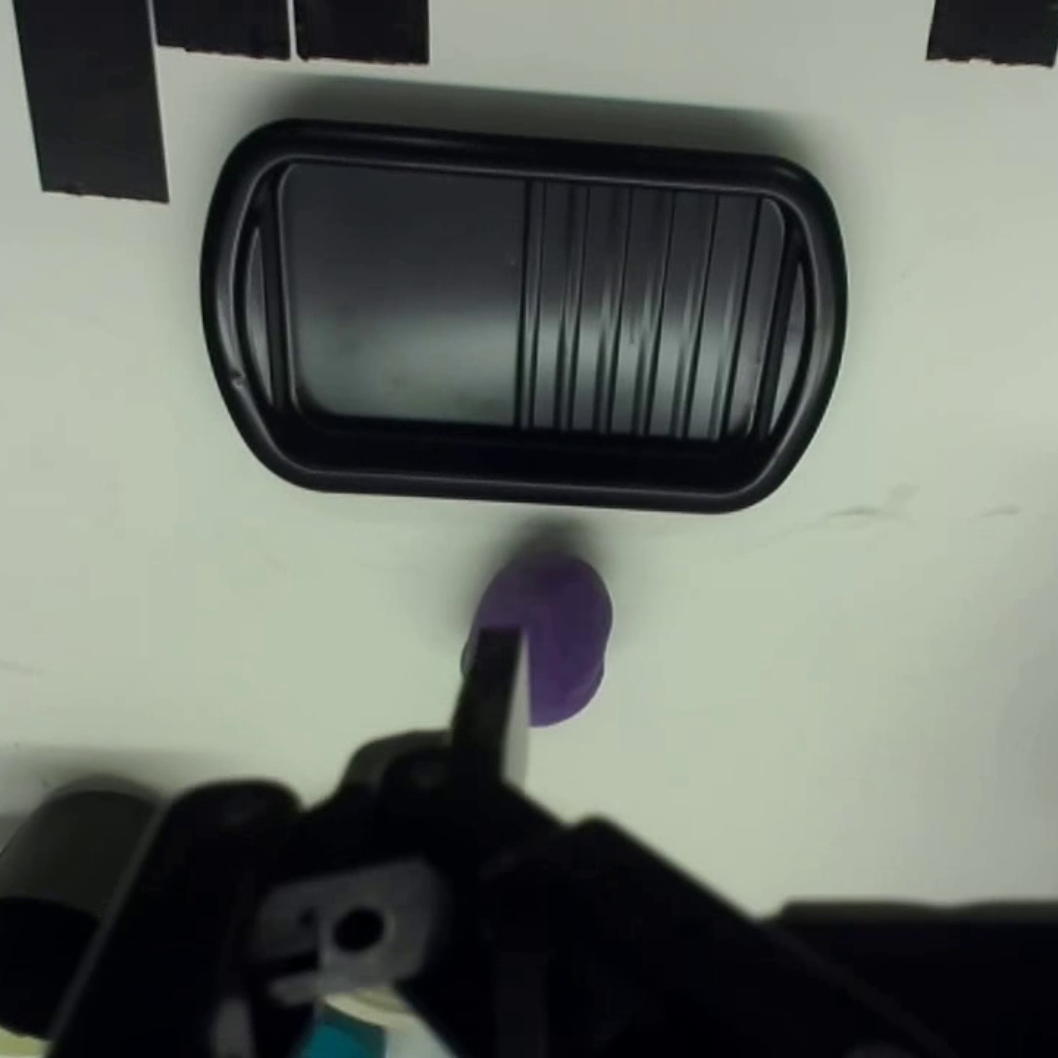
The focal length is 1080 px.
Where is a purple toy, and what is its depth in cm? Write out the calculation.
Position in the image: (545, 597)
Opposite edges: (507, 566), (594, 693)
Size in the image = sqrt((594 - 507)^2 + (693 - 566)^2) = 154 px
Physical size ≈ 7.2 cm
Distance from the camera = focal length * physical size / size in the image = 1080 * 7.2 / 154 = 50.5 cm
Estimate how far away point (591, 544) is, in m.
0.519
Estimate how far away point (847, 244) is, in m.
0.446
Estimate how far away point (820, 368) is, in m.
0.450
